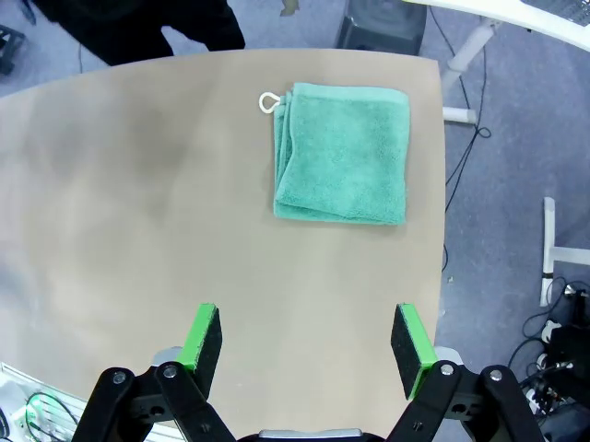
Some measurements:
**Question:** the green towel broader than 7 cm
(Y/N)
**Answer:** Y

